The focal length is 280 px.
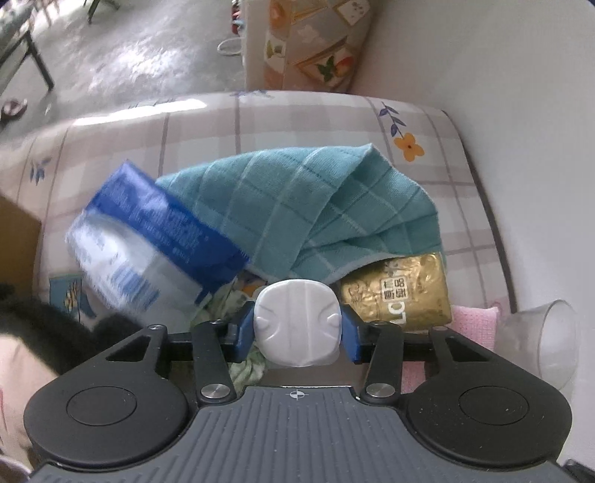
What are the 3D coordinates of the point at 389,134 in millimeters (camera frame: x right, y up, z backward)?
(91, 111, -255)

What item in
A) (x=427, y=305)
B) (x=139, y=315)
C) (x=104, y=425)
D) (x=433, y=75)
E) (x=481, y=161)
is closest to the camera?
(x=104, y=425)

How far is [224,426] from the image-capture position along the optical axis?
1.94 inches

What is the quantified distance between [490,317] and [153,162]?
1.026ft

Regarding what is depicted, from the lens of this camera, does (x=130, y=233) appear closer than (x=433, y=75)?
Yes

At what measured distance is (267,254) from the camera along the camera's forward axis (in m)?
0.18

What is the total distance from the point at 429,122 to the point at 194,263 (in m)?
0.28

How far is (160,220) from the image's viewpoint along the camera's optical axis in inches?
5.75

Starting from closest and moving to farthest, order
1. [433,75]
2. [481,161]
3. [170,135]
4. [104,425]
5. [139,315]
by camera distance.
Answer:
[104,425]
[139,315]
[170,135]
[481,161]
[433,75]

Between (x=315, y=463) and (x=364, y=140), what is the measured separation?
257 millimetres

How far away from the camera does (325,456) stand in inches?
1.66

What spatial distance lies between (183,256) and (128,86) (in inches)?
39.92

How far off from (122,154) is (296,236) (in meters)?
0.19

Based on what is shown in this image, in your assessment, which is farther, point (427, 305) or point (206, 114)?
point (206, 114)

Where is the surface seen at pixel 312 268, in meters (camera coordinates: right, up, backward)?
(0.009, -0.016, -0.189)

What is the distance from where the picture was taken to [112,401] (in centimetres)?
4.8

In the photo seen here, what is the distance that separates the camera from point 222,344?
0.293 ft

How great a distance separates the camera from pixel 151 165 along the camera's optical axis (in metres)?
0.22

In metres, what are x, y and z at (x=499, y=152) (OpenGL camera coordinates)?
(0.220, 0.101, -0.235)

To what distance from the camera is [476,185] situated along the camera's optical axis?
267 mm

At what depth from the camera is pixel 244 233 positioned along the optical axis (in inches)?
7.09

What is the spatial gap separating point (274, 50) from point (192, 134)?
391 mm

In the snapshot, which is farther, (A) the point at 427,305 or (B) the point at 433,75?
(B) the point at 433,75
